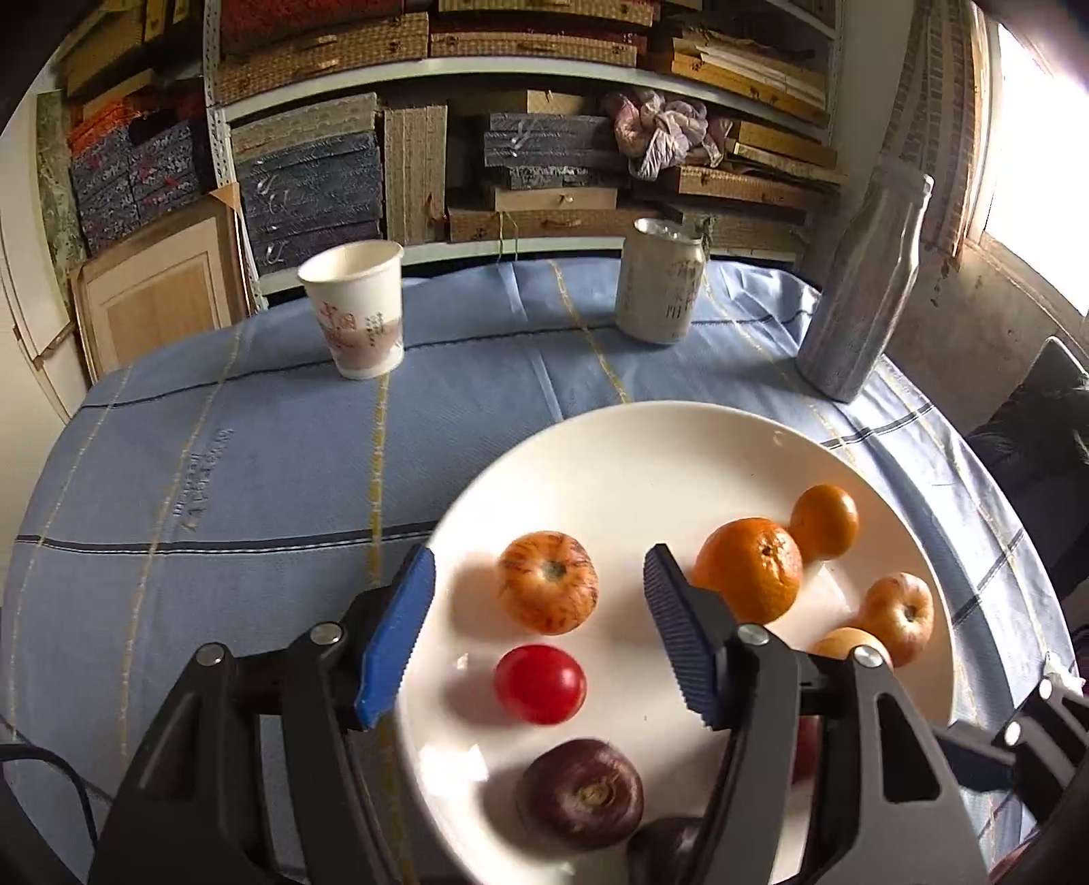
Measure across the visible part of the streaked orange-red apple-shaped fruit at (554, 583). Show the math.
True size ≈ 3.6 cm
Edge pixels: (499, 583), (598, 583)
Size in the image = 598 - 499 = 99 px
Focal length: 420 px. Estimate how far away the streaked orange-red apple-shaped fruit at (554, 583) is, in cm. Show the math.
Depth = focal length · true size / size in the image = 420 · 3.6 / 99 = 15.3 cm
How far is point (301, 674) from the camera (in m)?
0.06
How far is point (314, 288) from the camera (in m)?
0.22
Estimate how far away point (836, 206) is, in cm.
103.5
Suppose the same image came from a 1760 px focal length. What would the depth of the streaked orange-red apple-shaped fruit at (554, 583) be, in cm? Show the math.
Depth = focal length · true size / size in the image = 1760 · 3.6 / 99 = 64.0 cm
